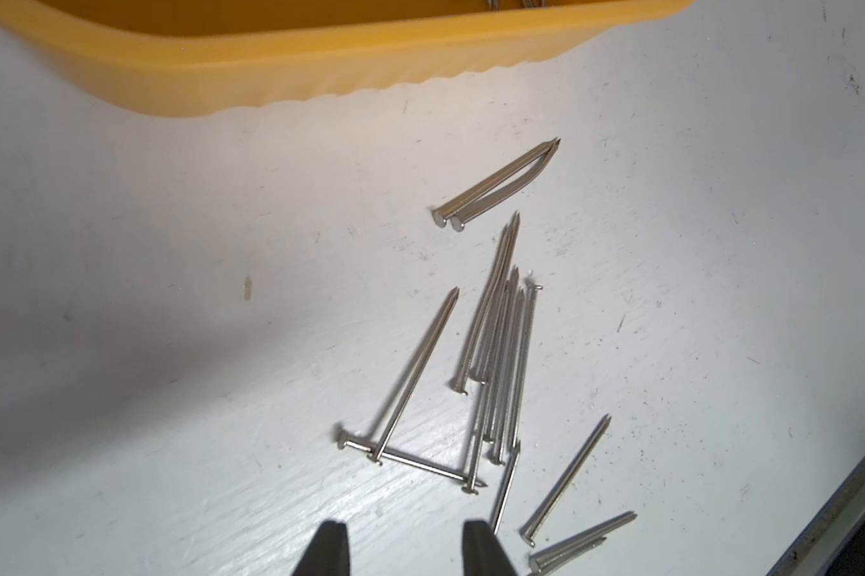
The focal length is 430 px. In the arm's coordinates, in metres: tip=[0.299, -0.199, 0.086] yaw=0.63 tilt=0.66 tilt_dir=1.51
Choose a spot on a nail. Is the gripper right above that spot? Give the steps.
Nail: pixel (603, 424)
Spot straight below the gripper: (323, 443)
Error right in the image: about 0.148 m
Error up in the image: about -0.010 m, ignoring height (the point only appears above the landing spot because of the viewpoint)
Image right, in the arm's axes = (cos(yaw), sin(yaw)) = (cos(0.63), sin(0.63)) = (0.808, 0.589)
Image up, in the arm's axes = (-sin(yaw), cos(yaw)) = (-0.589, 0.808)
Move = error right * image right + error up * image up = 0.148 * (0.808, 0.589) + (-0.010) * (-0.589, 0.808) = (0.125, 0.079) m
New position = tip + move = (0.299, -0.199) + (0.125, 0.079) = (0.424, -0.120) m
Length of the move = sqrt(0.125^2 + 0.079^2) = 0.148 m
Lined up (within 0.02 m)? 0.148 >= 0.02, so no
